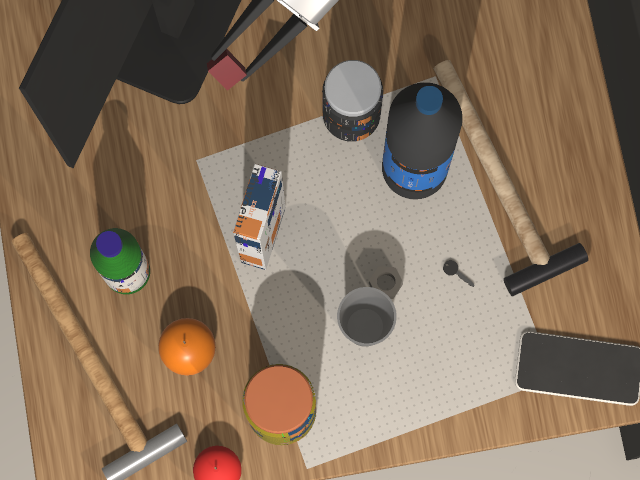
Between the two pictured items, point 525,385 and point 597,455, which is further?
point 597,455

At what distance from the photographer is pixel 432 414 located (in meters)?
2.057

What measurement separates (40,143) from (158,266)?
0.761ft

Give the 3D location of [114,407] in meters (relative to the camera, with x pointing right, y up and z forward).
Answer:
(-0.261, -0.213, 2.035)

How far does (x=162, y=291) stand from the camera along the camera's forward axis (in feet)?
6.864

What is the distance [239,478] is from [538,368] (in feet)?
1.339

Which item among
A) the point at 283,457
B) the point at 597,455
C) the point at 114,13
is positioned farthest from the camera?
the point at 597,455

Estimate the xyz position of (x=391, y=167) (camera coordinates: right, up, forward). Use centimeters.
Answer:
(9.0, 9.2, 202.2)

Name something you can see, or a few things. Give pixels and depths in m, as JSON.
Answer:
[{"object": "bottle", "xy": [120, 261], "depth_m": 1.949}]

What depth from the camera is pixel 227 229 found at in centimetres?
210.9

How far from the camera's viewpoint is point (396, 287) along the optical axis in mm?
2071

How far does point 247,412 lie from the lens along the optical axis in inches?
75.54

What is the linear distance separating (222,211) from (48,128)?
0.349 m

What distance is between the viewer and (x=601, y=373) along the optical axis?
2.059 m

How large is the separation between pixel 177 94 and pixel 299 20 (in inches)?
11.78

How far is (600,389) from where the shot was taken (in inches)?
80.89

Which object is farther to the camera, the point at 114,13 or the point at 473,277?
the point at 473,277

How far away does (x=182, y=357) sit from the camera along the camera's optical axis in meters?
2.010
